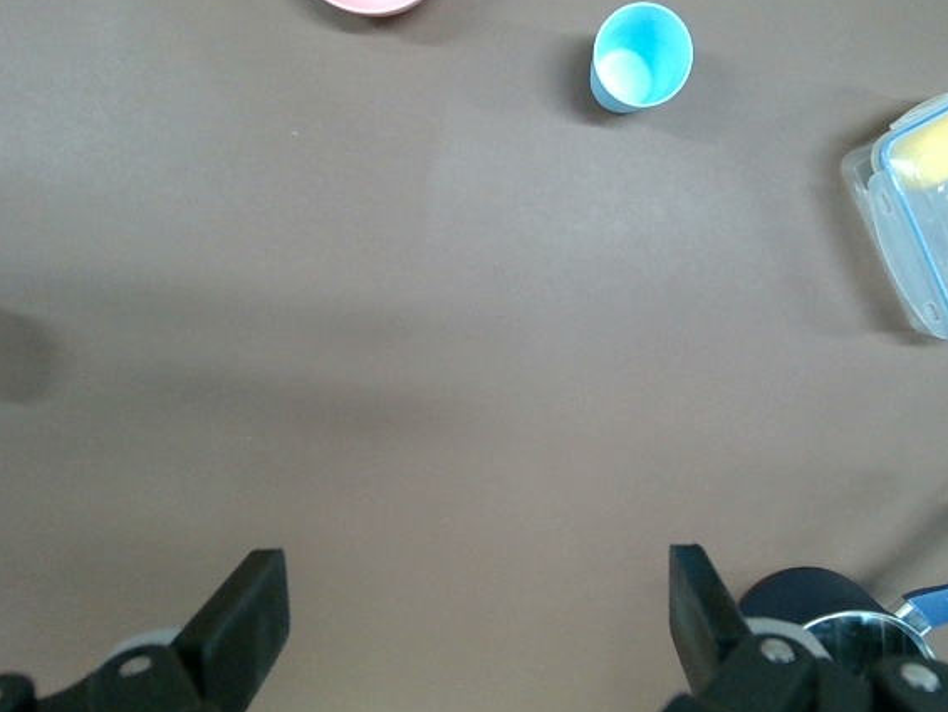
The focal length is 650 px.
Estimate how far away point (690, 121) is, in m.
0.581
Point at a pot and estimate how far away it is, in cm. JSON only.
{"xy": [814, 608], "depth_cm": 56.6}
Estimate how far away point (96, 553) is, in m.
0.602
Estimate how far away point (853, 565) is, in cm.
64.2
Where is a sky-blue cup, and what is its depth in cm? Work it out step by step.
Location: (640, 57)
Edges: (641, 2), (641, 109)
Apparent size = 109 - 2 = 107 px
Real size: about 8.4 cm
Depth = focal length * real size / apparent size = 650 * 8.4 / 107 = 51.0 cm
